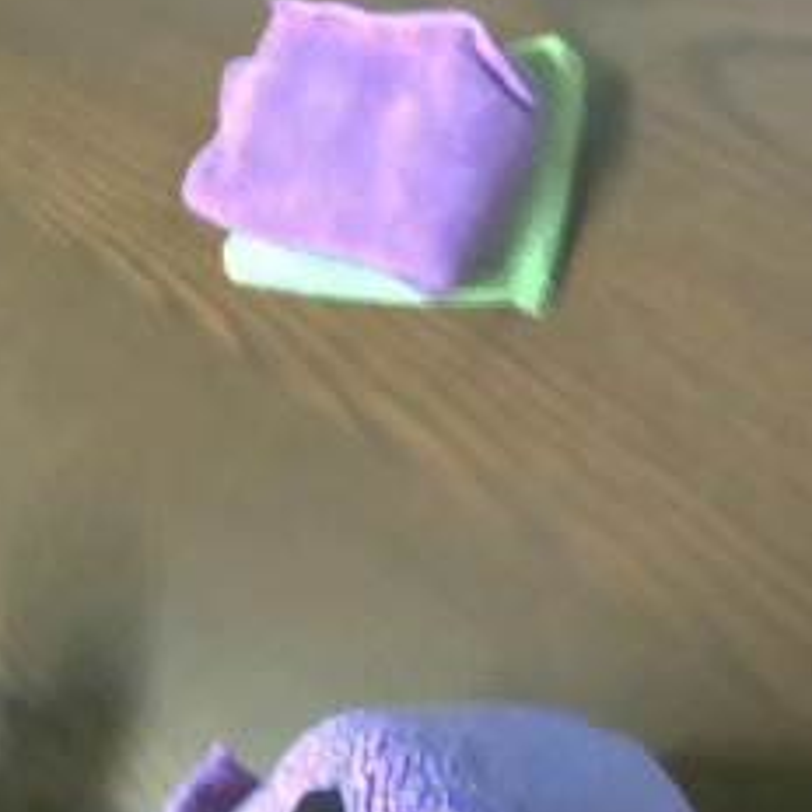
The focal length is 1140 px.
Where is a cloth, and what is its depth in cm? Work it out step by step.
Pixel: (358, 166)
Edge pixels: (328, 258), (408, 16)
Size in pixels = sqrt((408 - 328)^2 + (258 - 16)^2) = 255 px
Real size: about 11.3 cm
Depth = focal length * real size / size in pixels = 1140 * 11.3 / 255 = 50.5 cm
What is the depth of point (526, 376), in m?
0.504
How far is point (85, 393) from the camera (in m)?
0.573
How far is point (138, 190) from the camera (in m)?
0.624
